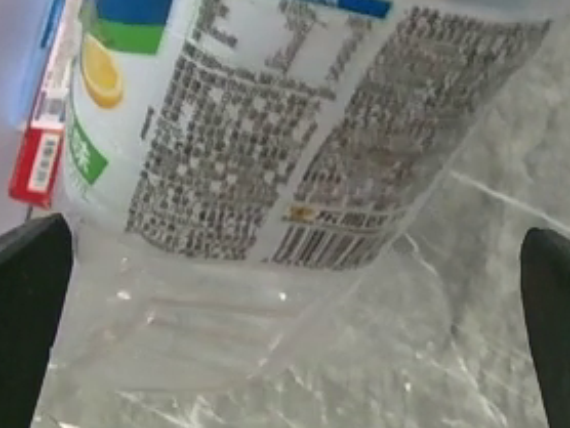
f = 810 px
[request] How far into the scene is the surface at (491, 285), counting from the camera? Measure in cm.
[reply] roughly 46.6 centimeters
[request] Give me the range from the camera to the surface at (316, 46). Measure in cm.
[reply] roughly 9.3 centimeters
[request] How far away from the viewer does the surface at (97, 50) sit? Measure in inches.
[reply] roughly 4.5 inches
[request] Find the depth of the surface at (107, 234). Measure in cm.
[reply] roughly 14.2 centimeters
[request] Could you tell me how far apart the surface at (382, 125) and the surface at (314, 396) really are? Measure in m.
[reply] roughly 0.419 meters
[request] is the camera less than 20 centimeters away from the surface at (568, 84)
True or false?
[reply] false
